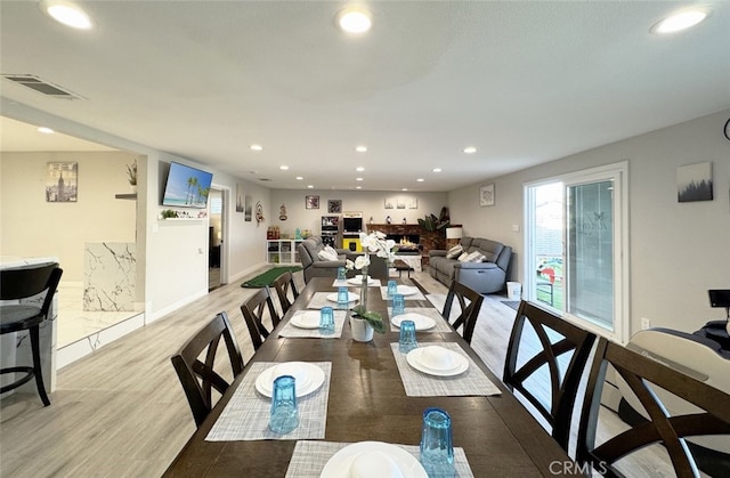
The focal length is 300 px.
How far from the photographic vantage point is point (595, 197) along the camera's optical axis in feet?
12.7

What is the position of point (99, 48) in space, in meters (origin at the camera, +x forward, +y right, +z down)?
(1.65, -1.48, -1.06)

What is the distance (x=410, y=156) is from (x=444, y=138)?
0.99 meters

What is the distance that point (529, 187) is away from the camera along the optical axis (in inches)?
204

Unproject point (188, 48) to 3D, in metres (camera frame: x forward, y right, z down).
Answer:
(1.64, -0.97, -1.05)

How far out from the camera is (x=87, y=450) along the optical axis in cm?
174

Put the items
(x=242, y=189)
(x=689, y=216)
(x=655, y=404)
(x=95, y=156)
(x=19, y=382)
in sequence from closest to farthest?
1. (x=655, y=404)
2. (x=19, y=382)
3. (x=689, y=216)
4. (x=95, y=156)
5. (x=242, y=189)

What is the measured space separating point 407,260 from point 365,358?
23.3ft

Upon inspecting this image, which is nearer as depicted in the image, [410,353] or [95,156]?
[410,353]

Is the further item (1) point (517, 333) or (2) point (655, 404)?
(1) point (517, 333)

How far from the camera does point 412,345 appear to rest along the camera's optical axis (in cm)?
134

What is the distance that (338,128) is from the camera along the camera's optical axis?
303 centimetres

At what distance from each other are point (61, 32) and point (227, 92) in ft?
2.86

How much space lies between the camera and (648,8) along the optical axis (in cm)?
131

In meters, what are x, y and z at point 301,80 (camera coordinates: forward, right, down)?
(1.99, -0.42, -1.06)

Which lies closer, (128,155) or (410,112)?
(410,112)

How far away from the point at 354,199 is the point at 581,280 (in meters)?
6.52

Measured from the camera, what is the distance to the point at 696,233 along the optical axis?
268cm

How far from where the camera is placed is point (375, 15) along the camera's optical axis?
53.7 inches

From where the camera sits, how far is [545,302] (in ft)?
16.6

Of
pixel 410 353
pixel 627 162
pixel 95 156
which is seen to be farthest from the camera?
pixel 95 156

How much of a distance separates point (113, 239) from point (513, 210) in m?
7.10

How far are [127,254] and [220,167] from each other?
2196mm
